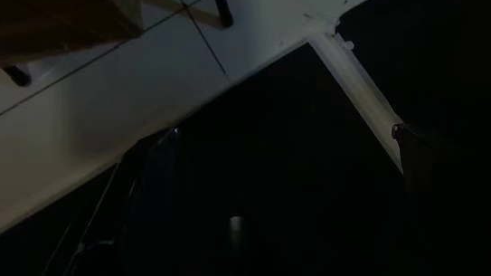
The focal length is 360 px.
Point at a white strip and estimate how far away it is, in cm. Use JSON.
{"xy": [332, 49], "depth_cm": 73.8}
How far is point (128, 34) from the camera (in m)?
0.280
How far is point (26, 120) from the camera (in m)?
0.728
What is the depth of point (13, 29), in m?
0.229
